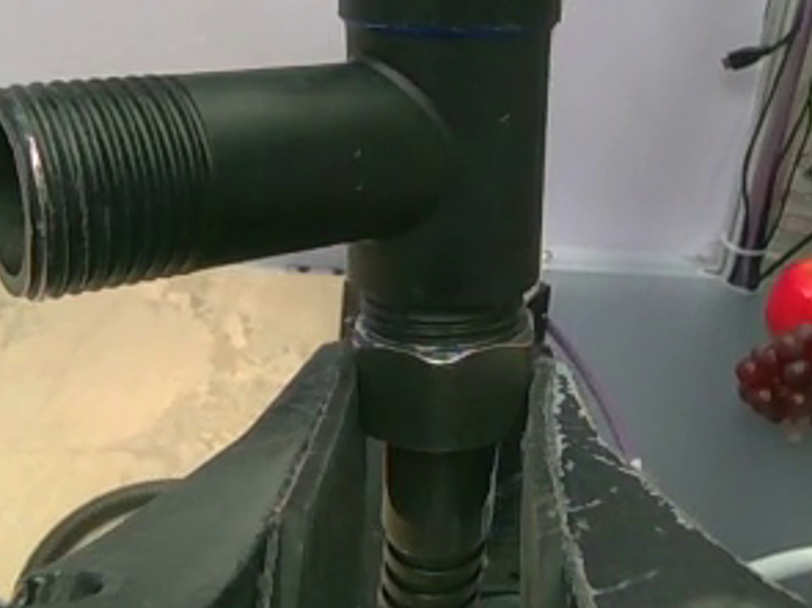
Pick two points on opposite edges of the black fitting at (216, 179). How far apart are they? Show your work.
Actual size ≈ 1.9 cm
Edges: (201, 74), (228, 262)
Size in the image = sqrt((228 - 201)^2 + (262 - 74)^2) = 190 px
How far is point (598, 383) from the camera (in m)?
0.764
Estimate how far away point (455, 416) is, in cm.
12.7
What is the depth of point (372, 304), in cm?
12.8
